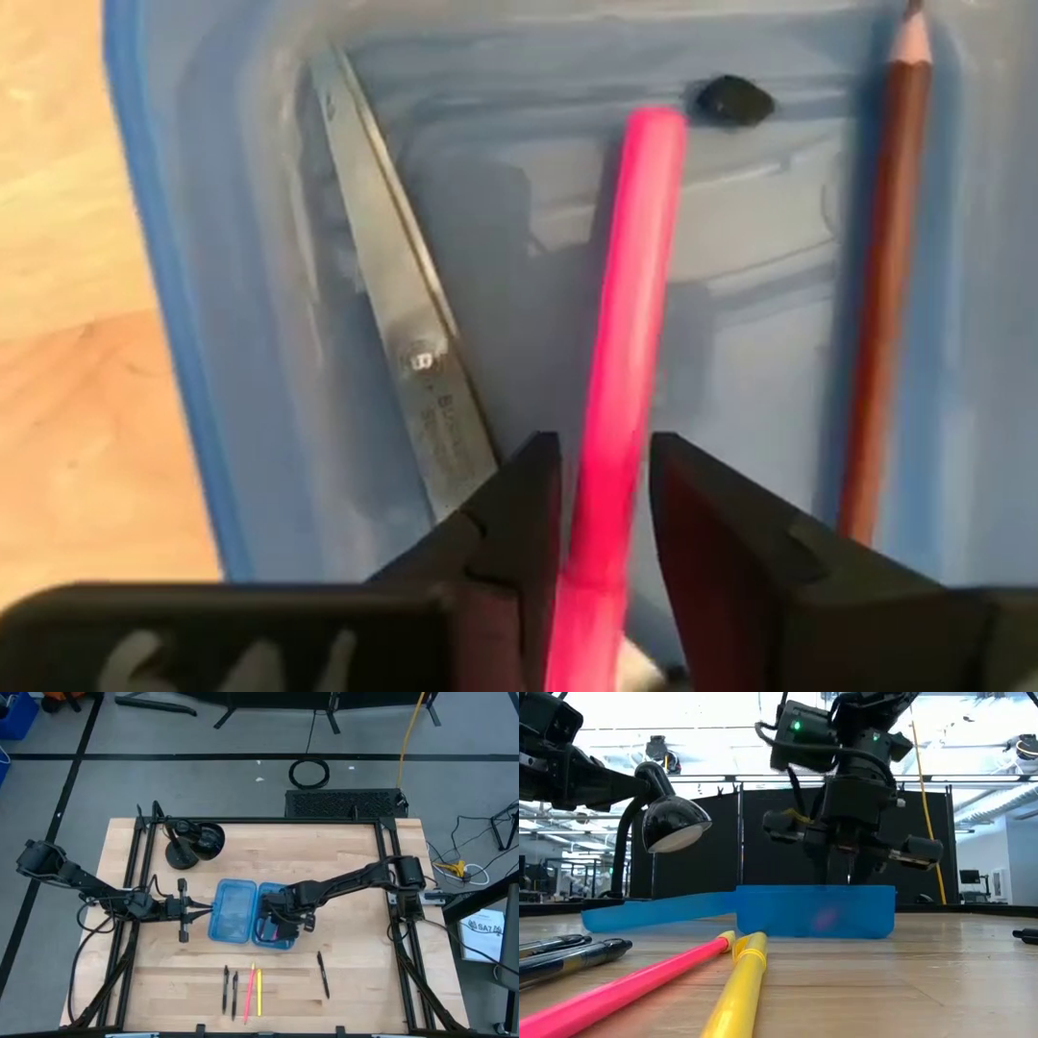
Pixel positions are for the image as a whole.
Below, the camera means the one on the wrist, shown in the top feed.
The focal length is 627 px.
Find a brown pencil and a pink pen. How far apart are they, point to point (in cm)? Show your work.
Brown pencil: at (879, 289), depth ~ 11.3 cm
Pink pen: at (619, 329), depth ~ 10.0 cm
Gap in the image plane ~ 4.9 cm
Depth gap = 11.3 - 10.0 = 1.3 cm
Total distance = sqrt(gap in the image plane**2 + depth gap**2) = sqrt(4.9**2 + 1.3**2) = 5.1 cm
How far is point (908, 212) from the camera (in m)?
0.110
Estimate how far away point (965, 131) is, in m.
0.112
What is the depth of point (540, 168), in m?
0.105
